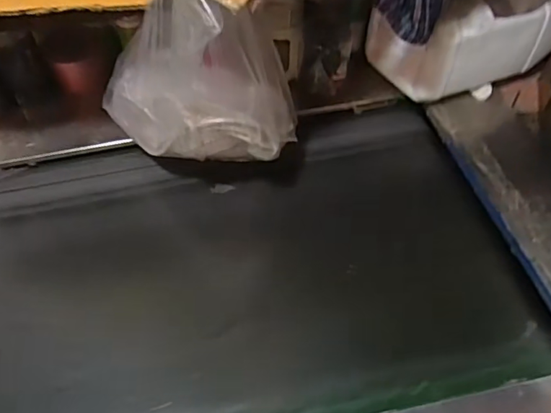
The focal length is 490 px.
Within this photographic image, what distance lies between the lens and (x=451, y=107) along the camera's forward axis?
820 mm

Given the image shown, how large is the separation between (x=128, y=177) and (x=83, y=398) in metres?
0.344

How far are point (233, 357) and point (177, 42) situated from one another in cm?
36.9

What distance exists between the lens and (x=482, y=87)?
833mm

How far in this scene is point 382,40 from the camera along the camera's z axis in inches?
32.62

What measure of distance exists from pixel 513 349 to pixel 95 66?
75.4 centimetres

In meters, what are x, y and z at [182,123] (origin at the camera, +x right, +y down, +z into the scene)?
(-0.113, -0.098, 0.593)

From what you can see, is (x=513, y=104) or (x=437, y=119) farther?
(x=513, y=104)

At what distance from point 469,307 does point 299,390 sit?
0.271m

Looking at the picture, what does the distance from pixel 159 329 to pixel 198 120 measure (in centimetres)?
27.3

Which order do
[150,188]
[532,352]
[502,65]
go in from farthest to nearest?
[502,65] → [150,188] → [532,352]

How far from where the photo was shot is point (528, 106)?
874 mm

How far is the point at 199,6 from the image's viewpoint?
1.537ft

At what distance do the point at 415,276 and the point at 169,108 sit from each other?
0.425 m

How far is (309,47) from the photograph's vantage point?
82.7 centimetres

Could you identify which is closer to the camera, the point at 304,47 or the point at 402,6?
the point at 402,6

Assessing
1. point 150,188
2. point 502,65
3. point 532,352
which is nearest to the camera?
point 532,352

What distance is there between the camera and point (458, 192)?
744mm

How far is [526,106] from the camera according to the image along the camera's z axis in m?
0.875

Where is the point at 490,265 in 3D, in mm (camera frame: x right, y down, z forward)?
(290, 82, 672)

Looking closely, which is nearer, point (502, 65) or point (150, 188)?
point (150, 188)

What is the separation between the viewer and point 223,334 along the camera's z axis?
0.625m

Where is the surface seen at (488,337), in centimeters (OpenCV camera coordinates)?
(27.2, 16.9, 62.6)
